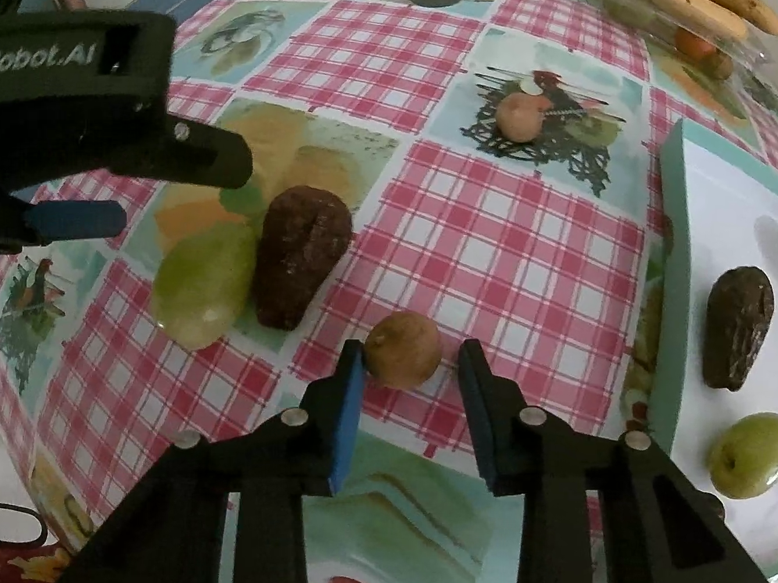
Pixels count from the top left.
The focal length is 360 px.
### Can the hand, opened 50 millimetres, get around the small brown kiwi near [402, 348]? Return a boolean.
true

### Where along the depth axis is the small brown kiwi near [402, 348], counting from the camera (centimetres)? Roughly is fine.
11 centimetres

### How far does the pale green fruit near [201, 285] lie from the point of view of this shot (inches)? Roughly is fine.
4 inches

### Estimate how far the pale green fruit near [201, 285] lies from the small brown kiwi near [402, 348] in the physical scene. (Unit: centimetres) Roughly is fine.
7 centimetres

